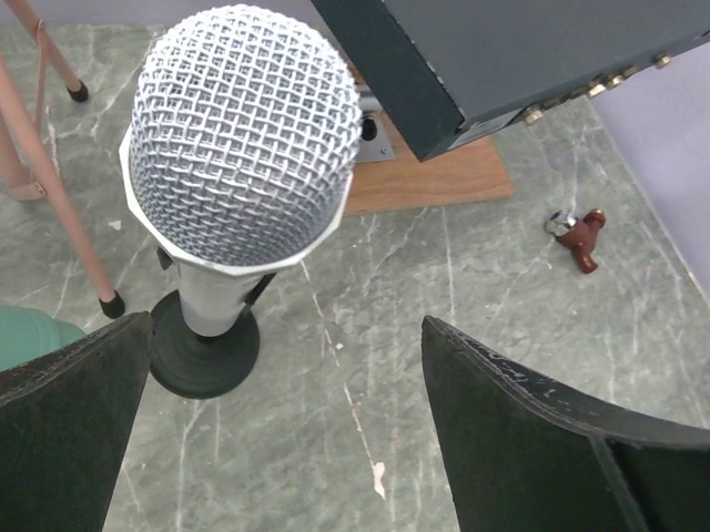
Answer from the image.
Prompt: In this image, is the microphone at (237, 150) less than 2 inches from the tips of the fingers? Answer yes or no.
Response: No

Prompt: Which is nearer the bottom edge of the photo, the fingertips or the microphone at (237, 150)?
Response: The fingertips

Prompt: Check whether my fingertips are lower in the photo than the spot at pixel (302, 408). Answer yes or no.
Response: No

